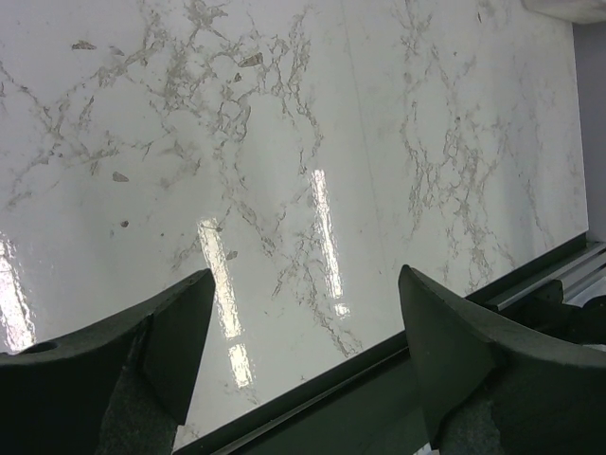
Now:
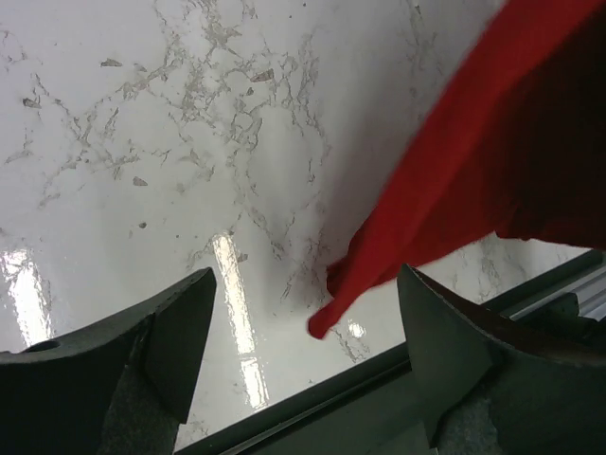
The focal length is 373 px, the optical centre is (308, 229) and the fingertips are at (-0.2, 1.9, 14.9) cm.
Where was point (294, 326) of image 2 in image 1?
[285, 323]
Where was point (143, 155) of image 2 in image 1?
[123, 148]
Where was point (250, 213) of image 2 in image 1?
[239, 208]
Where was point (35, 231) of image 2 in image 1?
[5, 234]
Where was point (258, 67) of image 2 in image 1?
[245, 51]
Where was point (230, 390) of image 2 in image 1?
[221, 390]
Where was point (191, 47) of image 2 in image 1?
[173, 28]
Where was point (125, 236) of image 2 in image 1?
[106, 236]
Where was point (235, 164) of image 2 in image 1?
[222, 156]
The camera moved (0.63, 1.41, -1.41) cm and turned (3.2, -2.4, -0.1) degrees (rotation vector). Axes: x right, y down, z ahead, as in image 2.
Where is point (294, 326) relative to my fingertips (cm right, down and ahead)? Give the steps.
In image 1: (285, 323)
Lens distortion: small
Corrected for the turn = (285, 323) rotated by (-3.2, 2.4, 0.1) degrees = (300, 345)
Disparity in y = 345 - 326 = 19 px
Pixels from centre = 345 - 229 = 116 px
Depth = (focal length · move down - pixels from centre · move ahead) / disparity = (373 · 1.41 - 116 · (-1.41)) / 19 = (525.93 - (-163.56)) / 19 = 689.49 / 19 = 36.3 cm
Right of the camera = (x - centre x) · depth / focal length = (294 - 308) · 36.3 / 373 = -1.4 cm
Down from the camera = (y - centre y) · depth / focal length = (326 - 229) · 36.3 / 373 = 9.4 cm
From the fingertips = (right, down, depth) - fingertips = (-1.4, 9.4, 36.3) - (-0.2, 1.9, 14.9) = (-1.2, 7.5, 21.4) cm
Between the fingers? no
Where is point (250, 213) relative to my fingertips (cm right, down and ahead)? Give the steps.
In image 1: (239, 208)
Lens distortion: small
Corrected for the turn = (239, 208) rotated by (-3.2, 2.4, 0.1) degrees = (255, 229)
Disparity in y = 229 - 213 = 16 px
Pixels from centre = 229 - 229 = 0 px
Depth = (focal length · move down - pixels from centre · move ahead) / disparity = (373 · 1.41 - 0 · (-1.41)) / 16 = (525.93 - 0) / 16 = 525.93 / 16 = 32.9 cm
Right of the camera = (x - centre x) · depth / focal length = (250 - 308) · 32.9 / 373 = -5.1 cm
Down from the camera = (y - centre y) · depth / focal length = (213 - 229) · 32.9 / 373 = -1.4 cm
From the fingertips = (right, down, depth) - fingertips = (-5.1, -1.4, 32.9) - (-0.2, 1.9, 14.9) = (-4.9, -3.3, 18.0) cm
Between the fingers? no
